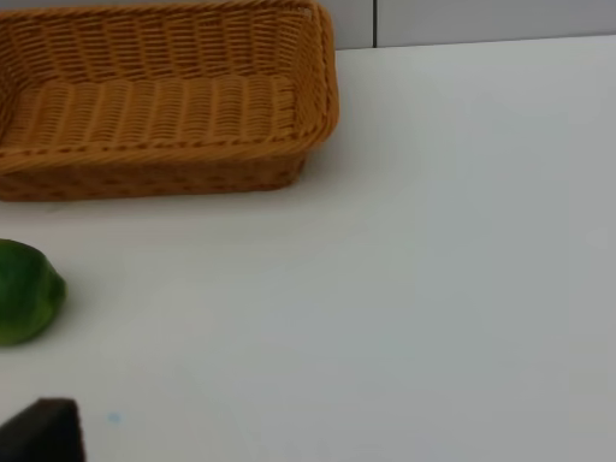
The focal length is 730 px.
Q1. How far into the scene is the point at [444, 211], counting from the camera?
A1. Approx. 53.6 centimetres.

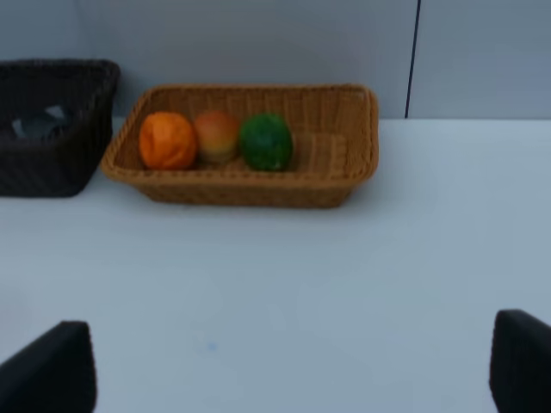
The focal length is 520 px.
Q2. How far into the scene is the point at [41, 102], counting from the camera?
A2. Approx. 72.0 centimetres.

